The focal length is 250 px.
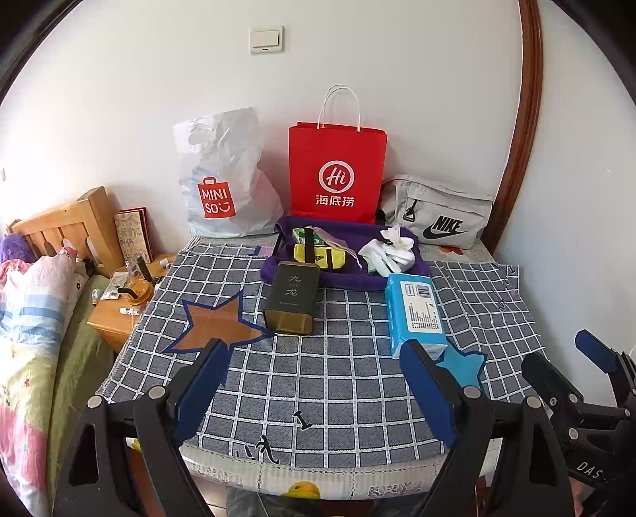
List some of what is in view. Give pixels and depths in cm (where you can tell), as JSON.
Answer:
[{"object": "wooden headboard", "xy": [68, 227]}, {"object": "white Miniso bag", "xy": [217, 179], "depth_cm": 47.0}, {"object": "grey Nike bag", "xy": [437, 215], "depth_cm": 58.1}, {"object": "light switch", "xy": [266, 40]}, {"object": "red paper bag", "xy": [336, 171], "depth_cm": 54.4}, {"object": "cluttered wooden nightstand", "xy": [113, 318], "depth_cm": 58.6}]

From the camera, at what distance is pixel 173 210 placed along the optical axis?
2.406ft

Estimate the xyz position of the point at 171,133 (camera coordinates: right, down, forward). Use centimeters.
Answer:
(-43.2, -43.4, 55.2)

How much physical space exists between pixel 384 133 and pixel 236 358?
1.931 feet

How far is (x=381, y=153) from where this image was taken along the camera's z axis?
0.508 meters

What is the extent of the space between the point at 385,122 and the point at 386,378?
624mm

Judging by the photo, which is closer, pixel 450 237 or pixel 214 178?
pixel 214 178

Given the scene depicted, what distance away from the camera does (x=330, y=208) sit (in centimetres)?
61.3

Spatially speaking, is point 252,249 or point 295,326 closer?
point 295,326

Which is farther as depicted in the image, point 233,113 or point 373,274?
point 373,274

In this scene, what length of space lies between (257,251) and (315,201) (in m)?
0.194

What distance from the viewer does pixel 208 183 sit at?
479 mm

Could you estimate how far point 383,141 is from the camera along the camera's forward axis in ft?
1.601

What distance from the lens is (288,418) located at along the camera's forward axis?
302 millimetres

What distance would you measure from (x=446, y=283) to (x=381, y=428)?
0.366m

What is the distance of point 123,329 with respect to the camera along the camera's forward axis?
566 mm

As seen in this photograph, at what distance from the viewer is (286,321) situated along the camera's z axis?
0.393 metres

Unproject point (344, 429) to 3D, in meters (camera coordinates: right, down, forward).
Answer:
(0.043, 0.216, 0.294)
